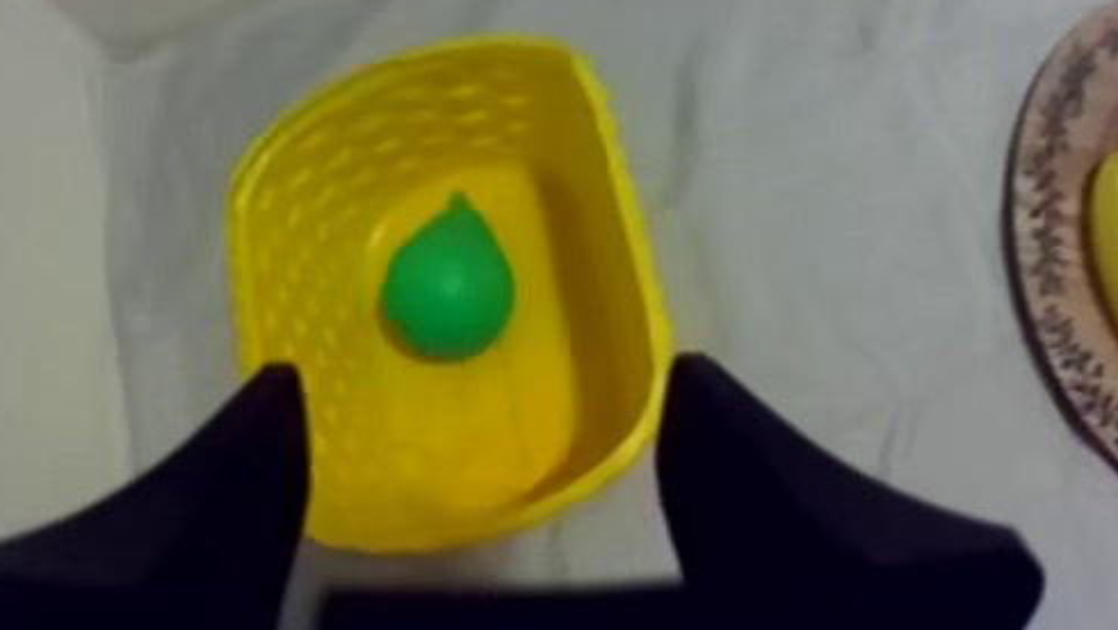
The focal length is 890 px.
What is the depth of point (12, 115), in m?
0.538
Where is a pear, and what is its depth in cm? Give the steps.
Pixel: (448, 286)
Edge pixels: (400, 341), (497, 244)
Apparent size = √((497 − 400)² + (341 − 244)²) = 137 px
Physical size ≈ 6.7 cm
Depth = focal length × physical size ÷ apparent size = 890 × 6.7 ÷ 137 = 43.5 cm
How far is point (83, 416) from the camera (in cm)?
52.1
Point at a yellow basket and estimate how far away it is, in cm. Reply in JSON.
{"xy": [293, 240], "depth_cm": 48.0}
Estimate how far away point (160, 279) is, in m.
0.584
